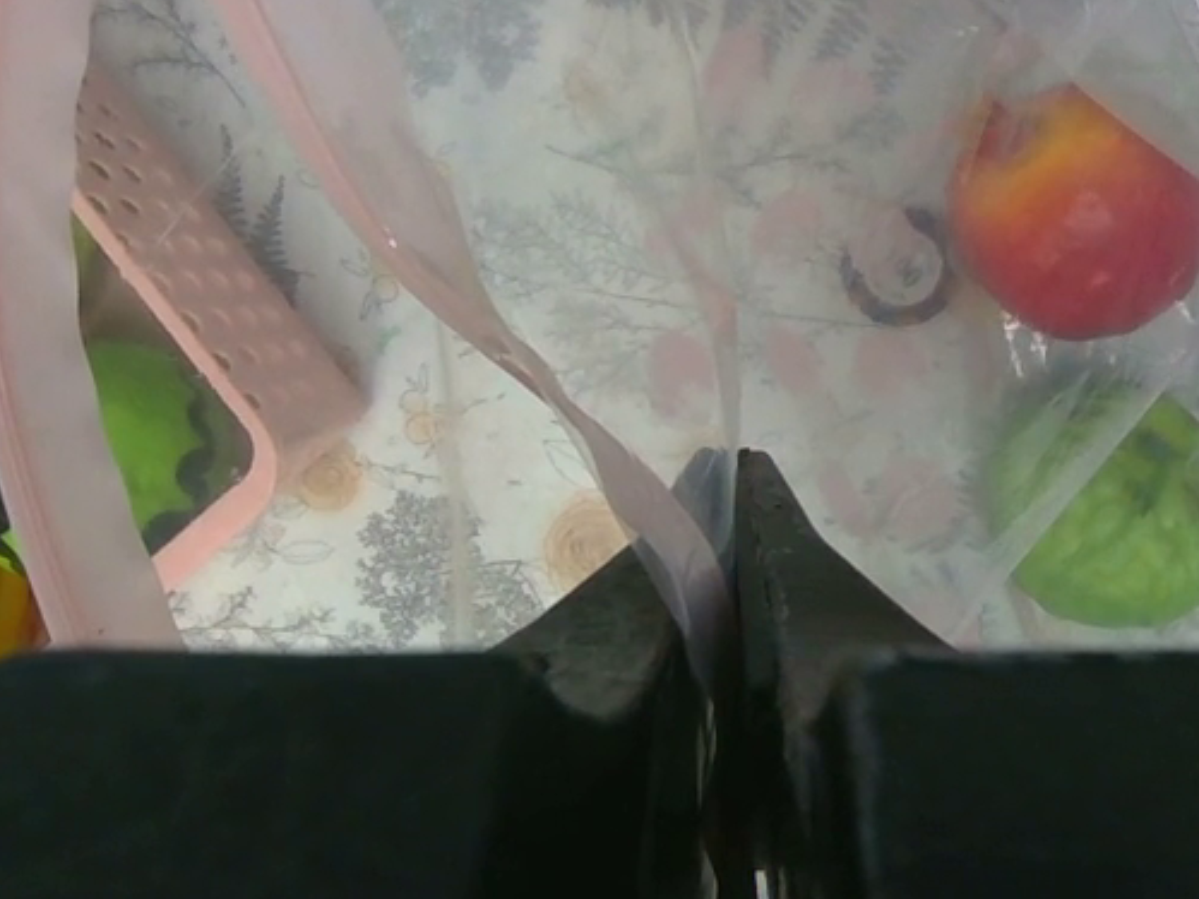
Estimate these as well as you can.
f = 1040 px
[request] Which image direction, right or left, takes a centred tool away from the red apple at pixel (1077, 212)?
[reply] left
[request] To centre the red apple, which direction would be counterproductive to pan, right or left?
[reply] left
